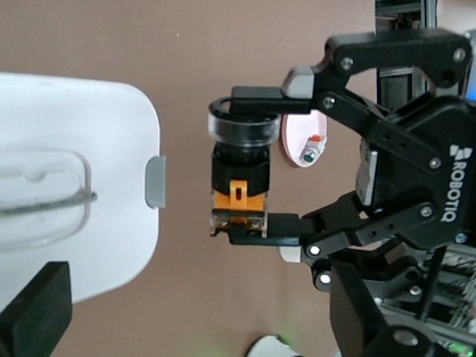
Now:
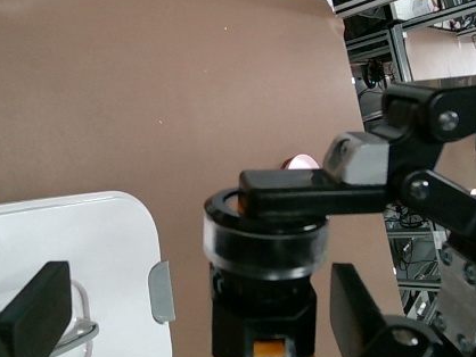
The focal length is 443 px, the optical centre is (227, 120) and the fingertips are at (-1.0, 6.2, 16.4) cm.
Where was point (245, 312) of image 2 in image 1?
[227, 163]
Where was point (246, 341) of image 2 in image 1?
[227, 179]
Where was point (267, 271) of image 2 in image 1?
[240, 141]
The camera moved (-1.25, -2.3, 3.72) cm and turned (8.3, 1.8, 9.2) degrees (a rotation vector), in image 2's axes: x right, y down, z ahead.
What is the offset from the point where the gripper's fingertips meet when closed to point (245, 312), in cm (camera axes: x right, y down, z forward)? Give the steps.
Match in image 1: (227, 163)
Lens distortion: small
With the camera's turn undone = (227, 163) rotated by (-8.3, -1.8, -9.2) degrees = (225, 229)
Parallax in y = 229 - 312 = -83 px
Pixels from centre = 229 - 120 = 109 px
Depth = (focal length * move down - pixels from centre * move ahead) / parallax = (443 * (-2.3) - 109 * 3.72) / (-83) = (-1018.9 - 405.48) / (-83) = -1424.38 / (-83) = 17.2 cm
Right of the camera = (x - centre x) * depth / focal length = (245 - 227) * 17.2 / 443 = 0.7 cm
Down from the camera = (y - centre y) * depth / focal length = (312 - 120) * 17.2 / 443 = 7.5 cm
From the fingertips = (right, down, depth) - fingertips = (0.7, 7.5, 17.2) - (-1.0, 6.2, 16.4) = (1.7, 1.3, 0.8) cm
Would closing now pinch that exact spot? maybe
